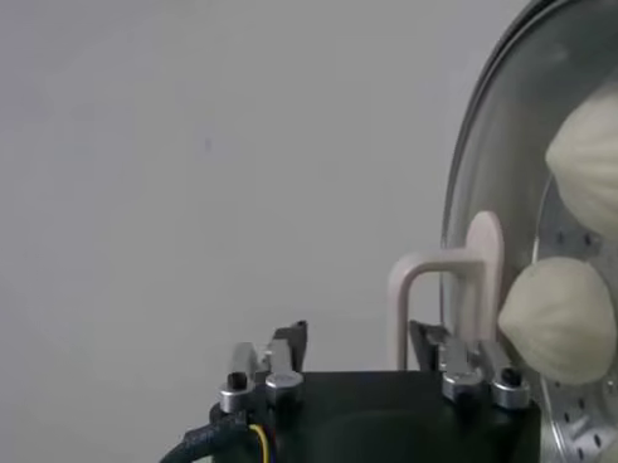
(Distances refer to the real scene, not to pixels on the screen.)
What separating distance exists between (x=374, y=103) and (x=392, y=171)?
0.086 meters

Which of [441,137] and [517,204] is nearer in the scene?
[517,204]

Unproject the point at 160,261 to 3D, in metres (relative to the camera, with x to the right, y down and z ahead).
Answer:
(-0.181, 0.036, 0.522)

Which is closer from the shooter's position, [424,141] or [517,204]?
[517,204]

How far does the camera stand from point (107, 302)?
1.730ft

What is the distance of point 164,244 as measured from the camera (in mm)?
522

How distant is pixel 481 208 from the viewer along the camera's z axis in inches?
11.52

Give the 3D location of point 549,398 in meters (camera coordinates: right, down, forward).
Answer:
(0.178, 0.123, 0.290)

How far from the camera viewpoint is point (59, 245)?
0.529 meters

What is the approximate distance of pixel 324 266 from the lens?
0.514m

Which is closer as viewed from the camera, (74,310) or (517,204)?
(517,204)

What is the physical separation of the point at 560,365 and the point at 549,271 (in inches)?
2.22

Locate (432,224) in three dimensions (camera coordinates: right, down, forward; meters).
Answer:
(0.155, -0.009, 0.506)

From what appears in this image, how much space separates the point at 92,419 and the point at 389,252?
0.426 meters

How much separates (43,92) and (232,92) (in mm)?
228

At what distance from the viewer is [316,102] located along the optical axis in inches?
20.00

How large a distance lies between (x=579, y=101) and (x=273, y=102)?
0.354 meters

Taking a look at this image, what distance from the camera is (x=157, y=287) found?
0.524 metres

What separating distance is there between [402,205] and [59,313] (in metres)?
0.444

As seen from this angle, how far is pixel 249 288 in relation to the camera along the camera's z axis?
51.9cm

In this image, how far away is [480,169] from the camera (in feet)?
0.918
